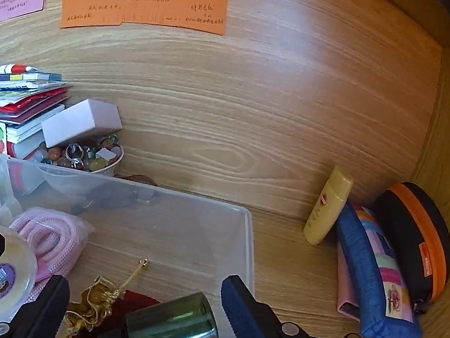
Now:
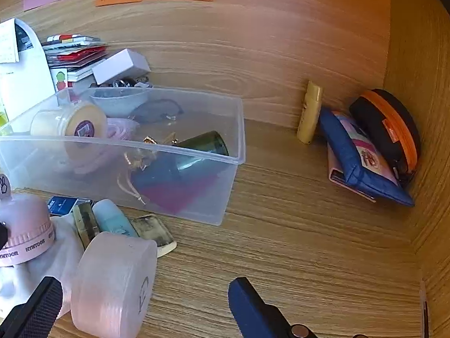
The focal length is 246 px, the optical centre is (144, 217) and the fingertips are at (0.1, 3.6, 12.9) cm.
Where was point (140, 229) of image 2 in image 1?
out of view
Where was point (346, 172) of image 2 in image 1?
[364, 319]
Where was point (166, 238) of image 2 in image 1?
out of view
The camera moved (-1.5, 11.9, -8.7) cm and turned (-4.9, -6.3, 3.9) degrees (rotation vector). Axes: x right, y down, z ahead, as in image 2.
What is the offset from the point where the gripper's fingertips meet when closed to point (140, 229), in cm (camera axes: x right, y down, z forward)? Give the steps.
In image 1: out of view, so can't triangulate
Estimated depth ≈ 20.6 cm
Right of the camera = (x − centre x) × depth / focal length = (140 − 144) × 20.6 / 246 = -0.3 cm
Down from the camera = (y − centre y) × depth / focal length = (229 − 217) × 20.6 / 246 = 1.0 cm
Offset = (right, down, depth) − fingertips = (-0.3, 1.0, 20.6) − (0.1, 3.6, 12.9) = (-0.4, -2.6, 7.7) cm
Between the fingers? no
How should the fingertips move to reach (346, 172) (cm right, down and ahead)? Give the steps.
In image 1: (364, 319)
Lens distortion: too large to triangulate
Estimated depth ≈ 20.5 cm
Right of the camera ≈ 22.9 cm
Down from the camera ≈ -5.1 cm
Offset = (right, down, depth) − fingertips = (22.9, -5.1, 20.5) − (0.1, 3.6, 12.9) = (22.8, -8.7, 7.6) cm
Between the fingers? no
